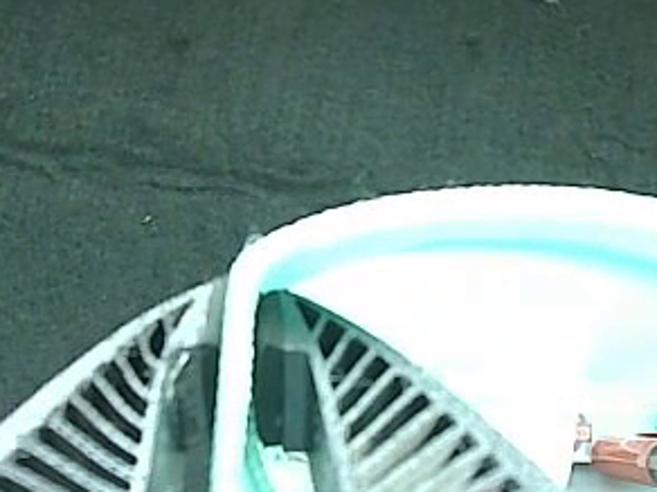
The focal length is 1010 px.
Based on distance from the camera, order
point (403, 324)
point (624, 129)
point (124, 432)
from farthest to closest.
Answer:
1. point (624, 129)
2. point (403, 324)
3. point (124, 432)

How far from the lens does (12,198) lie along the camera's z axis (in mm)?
365

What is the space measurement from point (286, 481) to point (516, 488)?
39 millimetres

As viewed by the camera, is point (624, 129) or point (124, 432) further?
point (624, 129)

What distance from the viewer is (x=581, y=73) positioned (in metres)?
0.315

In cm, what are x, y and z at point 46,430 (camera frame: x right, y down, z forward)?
(-2.9, 1.9, 10.6)

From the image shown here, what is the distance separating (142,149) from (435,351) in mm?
216

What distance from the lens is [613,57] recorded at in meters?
0.313

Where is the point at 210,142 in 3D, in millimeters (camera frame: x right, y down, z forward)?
(-41, -36, 349)

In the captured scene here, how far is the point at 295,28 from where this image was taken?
13.94 inches

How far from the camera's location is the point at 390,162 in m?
0.326

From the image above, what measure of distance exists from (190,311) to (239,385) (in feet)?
0.039

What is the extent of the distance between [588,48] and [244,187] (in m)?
0.121

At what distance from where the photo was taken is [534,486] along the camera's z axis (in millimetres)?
96

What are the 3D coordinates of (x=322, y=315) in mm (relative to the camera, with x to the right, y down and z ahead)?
(-1, 9, 130)

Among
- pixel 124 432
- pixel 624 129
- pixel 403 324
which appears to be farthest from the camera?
pixel 624 129

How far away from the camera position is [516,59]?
0.324 meters

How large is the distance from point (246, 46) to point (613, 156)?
135mm

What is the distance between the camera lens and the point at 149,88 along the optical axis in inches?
14.34

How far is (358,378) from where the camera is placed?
0.117m

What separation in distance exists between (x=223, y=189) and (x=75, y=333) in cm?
6.7
